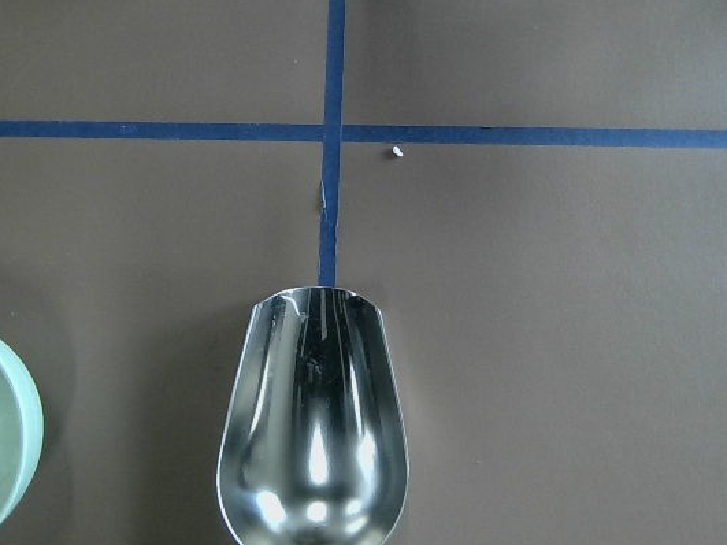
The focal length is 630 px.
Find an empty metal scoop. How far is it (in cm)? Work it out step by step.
Pixel: (314, 432)
Edges: (225, 421), (406, 443)
Span in pixels = √((406 − 225)² + (443 − 421)²) = 182 px
Physical span ≈ 9.5 cm
Depth = focal length × physical span / span in pixels = 630 × 9.5 / 182 = 32.9 cm
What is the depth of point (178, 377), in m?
0.367
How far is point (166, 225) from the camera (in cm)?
37.1
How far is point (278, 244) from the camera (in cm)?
36.7
